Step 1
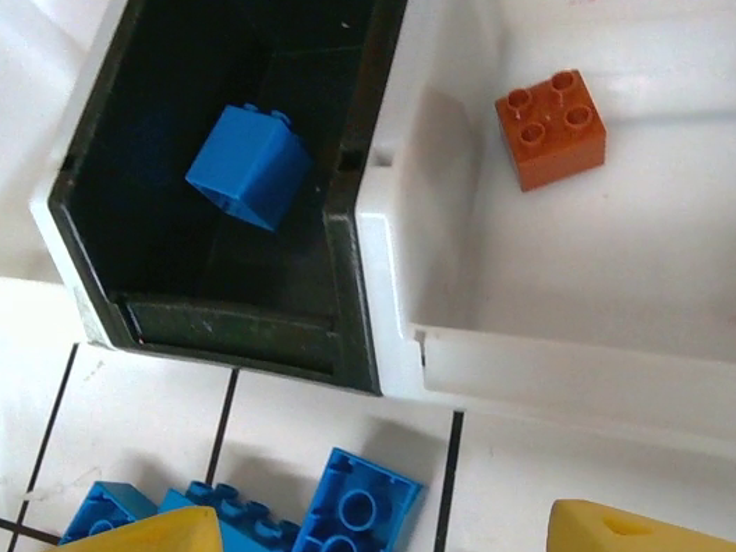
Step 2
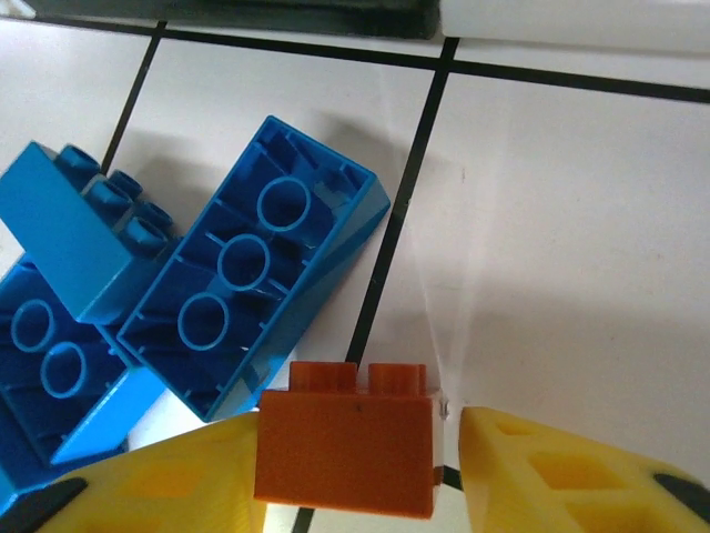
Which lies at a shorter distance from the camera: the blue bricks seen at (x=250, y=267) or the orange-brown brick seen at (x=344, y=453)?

the orange-brown brick

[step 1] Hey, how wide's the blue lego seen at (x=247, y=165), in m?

0.044 m

